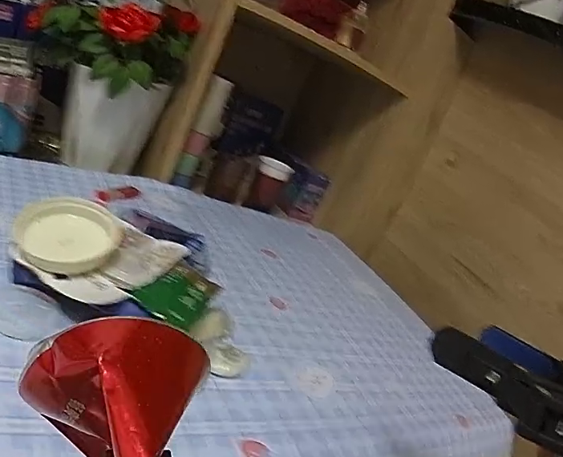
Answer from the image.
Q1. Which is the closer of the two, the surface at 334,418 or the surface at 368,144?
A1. Between the surface at 368,144 and the surface at 334,418, the nearer to the camera turns out to be the surface at 334,418.

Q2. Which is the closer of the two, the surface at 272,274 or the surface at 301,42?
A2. Between the surface at 301,42 and the surface at 272,274, the nearer to the camera turns out to be the surface at 272,274.

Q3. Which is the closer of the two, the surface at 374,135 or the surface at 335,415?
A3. Between the surface at 335,415 and the surface at 374,135, the nearer to the camera turns out to be the surface at 335,415.

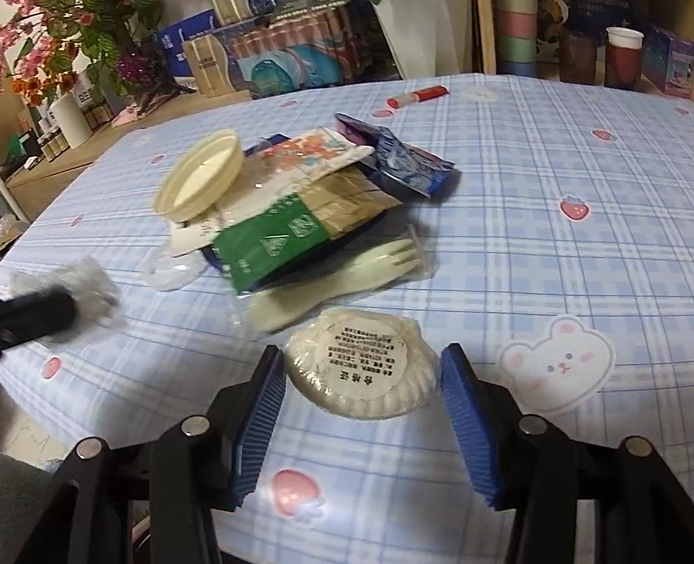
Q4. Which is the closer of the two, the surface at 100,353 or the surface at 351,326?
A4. Between the surface at 351,326 and the surface at 100,353, the nearer to the camera turns out to be the surface at 351,326.

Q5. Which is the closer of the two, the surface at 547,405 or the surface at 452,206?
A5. Between the surface at 452,206 and the surface at 547,405, the nearer to the camera turns out to be the surface at 547,405.

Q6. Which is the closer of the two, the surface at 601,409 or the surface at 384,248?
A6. Between the surface at 384,248 and the surface at 601,409, the nearer to the camera turns out to be the surface at 601,409.

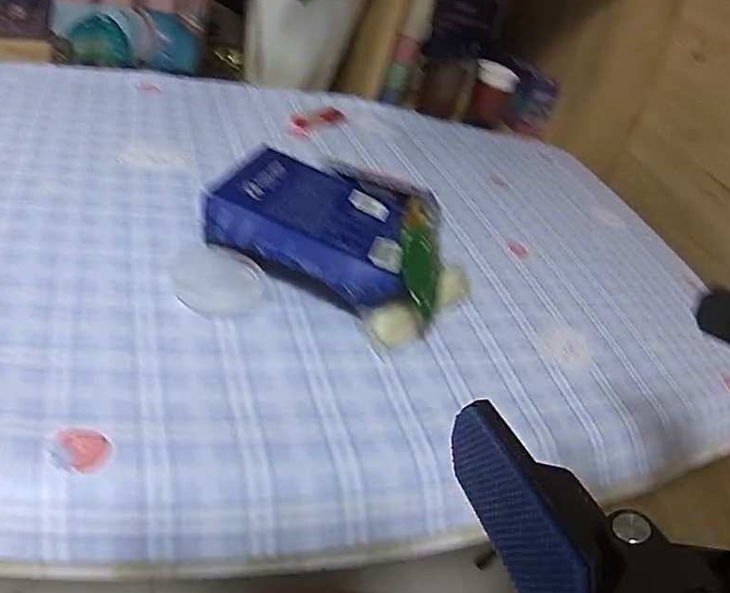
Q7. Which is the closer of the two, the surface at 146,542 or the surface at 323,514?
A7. Between the surface at 323,514 and the surface at 146,542, the nearer to the camera turns out to be the surface at 146,542.

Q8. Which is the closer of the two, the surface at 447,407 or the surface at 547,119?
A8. Between the surface at 547,119 and the surface at 447,407, the nearer to the camera turns out to be the surface at 447,407.

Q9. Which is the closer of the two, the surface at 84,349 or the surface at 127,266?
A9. Between the surface at 127,266 and the surface at 84,349, the nearer to the camera turns out to be the surface at 84,349.

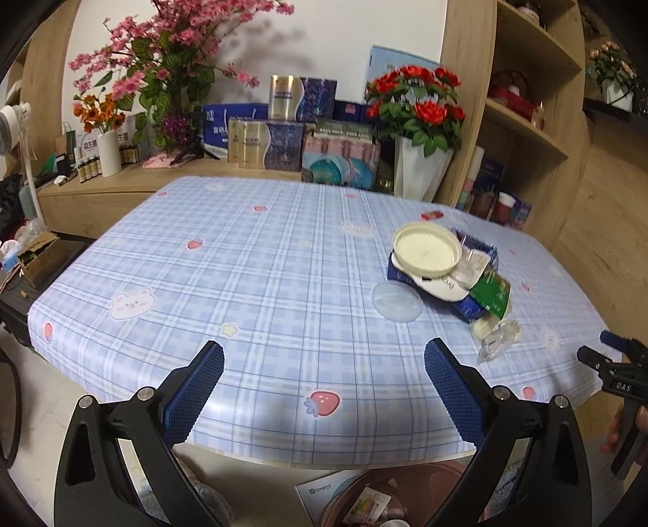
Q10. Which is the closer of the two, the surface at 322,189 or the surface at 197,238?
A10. Between the surface at 197,238 and the surface at 322,189, the nearer to the camera turns out to be the surface at 197,238.

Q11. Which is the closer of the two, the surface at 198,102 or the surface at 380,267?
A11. Between the surface at 380,267 and the surface at 198,102, the nearer to the camera turns out to be the surface at 380,267.

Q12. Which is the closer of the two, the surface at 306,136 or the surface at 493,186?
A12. Between the surface at 493,186 and the surface at 306,136, the nearer to the camera turns out to be the surface at 306,136.

